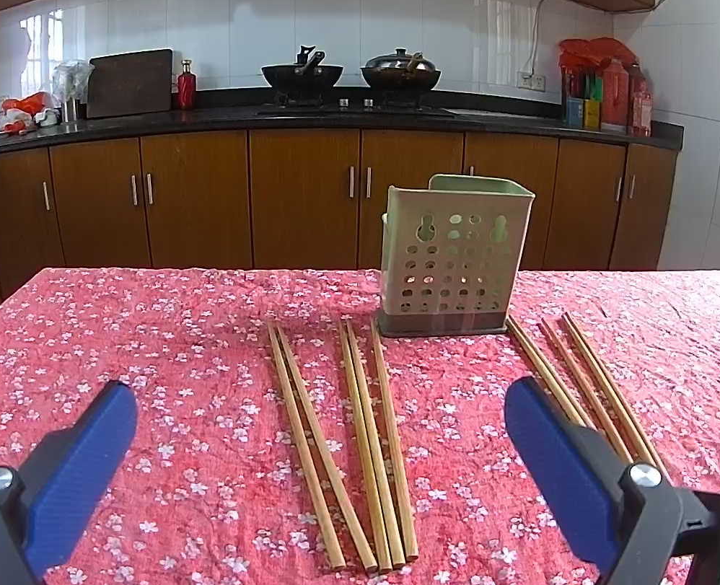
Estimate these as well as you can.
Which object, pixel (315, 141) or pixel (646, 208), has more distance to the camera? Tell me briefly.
Pixel (646, 208), I'd say.
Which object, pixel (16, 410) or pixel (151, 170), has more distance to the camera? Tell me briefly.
Pixel (151, 170), I'd say.
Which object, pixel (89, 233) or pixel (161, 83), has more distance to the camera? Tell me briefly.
Pixel (161, 83), I'd say.
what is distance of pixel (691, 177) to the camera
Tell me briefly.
Close to 1.60 metres.
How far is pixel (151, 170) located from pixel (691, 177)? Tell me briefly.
approx 2.30 metres
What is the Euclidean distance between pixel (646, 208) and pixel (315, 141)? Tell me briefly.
roughly 1.55 metres
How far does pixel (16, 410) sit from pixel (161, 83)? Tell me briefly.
Just about 1.84 metres.
